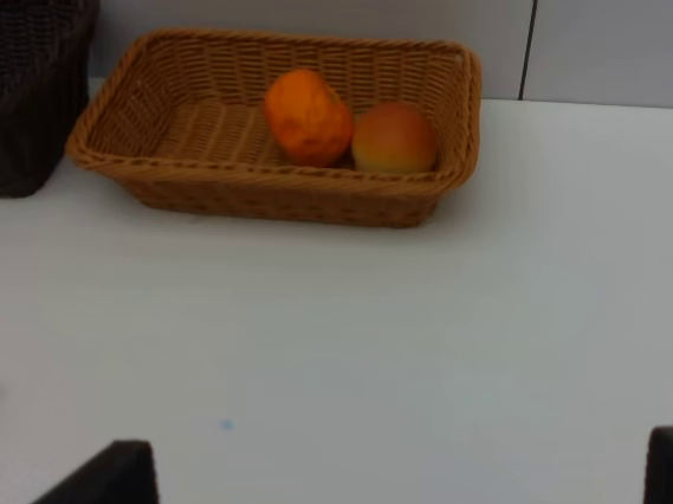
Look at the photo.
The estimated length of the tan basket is 27.5 cm.
